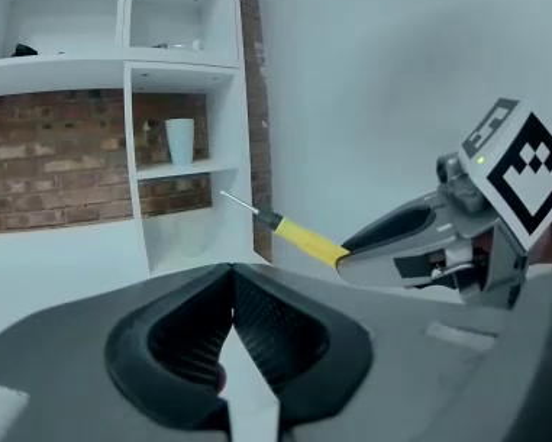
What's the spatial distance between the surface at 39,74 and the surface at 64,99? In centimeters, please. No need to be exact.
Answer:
24 cm
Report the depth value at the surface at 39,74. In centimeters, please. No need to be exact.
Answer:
24 cm
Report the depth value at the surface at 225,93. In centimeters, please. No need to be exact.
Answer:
53 cm
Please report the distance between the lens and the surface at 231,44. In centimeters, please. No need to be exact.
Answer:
44 cm
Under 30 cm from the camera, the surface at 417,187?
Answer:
no
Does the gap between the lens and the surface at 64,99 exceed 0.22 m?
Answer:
yes
